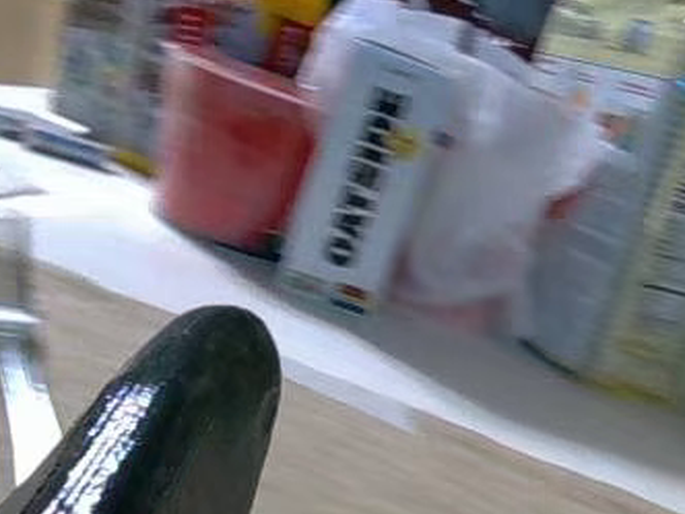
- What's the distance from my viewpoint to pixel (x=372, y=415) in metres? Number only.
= 0.278
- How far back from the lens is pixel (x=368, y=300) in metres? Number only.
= 0.384
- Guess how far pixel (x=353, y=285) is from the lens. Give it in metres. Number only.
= 0.383
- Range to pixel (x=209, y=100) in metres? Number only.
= 0.407
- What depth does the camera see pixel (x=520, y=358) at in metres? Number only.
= 0.398
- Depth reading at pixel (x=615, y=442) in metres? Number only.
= 0.327
